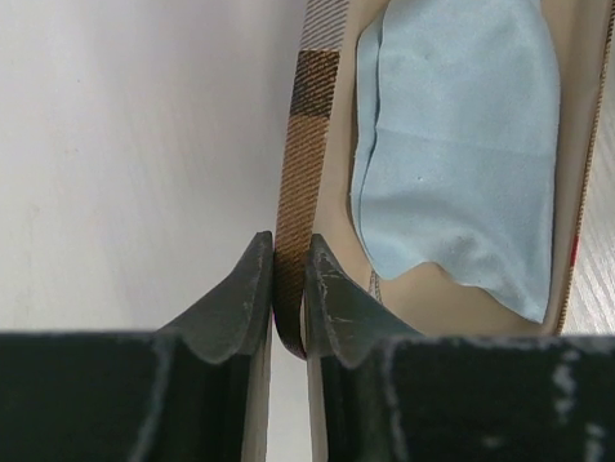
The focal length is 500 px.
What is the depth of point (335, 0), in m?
0.119
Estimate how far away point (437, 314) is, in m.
0.161
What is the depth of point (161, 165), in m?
0.226
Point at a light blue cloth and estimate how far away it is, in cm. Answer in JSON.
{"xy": [451, 190], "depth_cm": 15.4}
